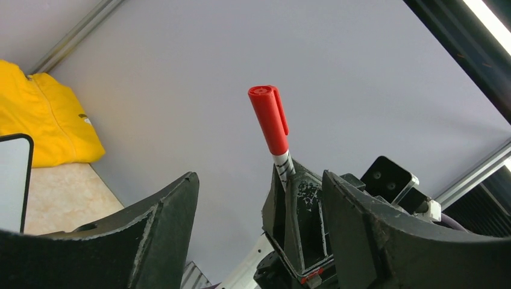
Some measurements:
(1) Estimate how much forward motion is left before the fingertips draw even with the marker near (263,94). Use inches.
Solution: about 0.6 in
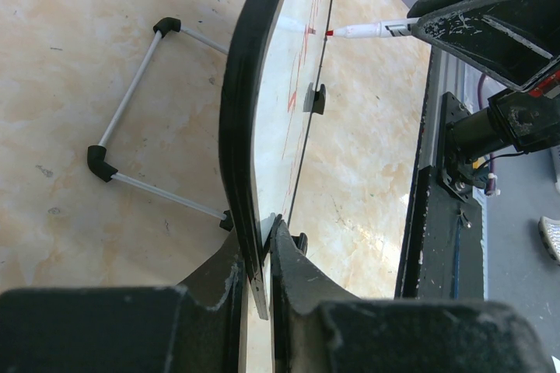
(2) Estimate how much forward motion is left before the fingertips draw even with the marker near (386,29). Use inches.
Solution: about 4.9 in
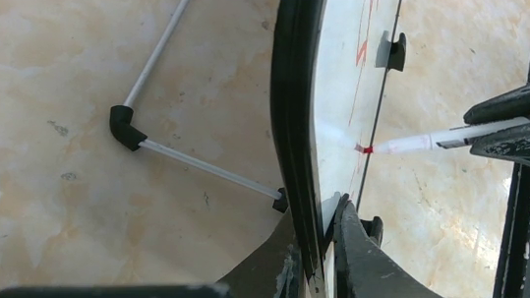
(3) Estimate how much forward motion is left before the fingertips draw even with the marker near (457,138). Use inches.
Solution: about 2.3 in
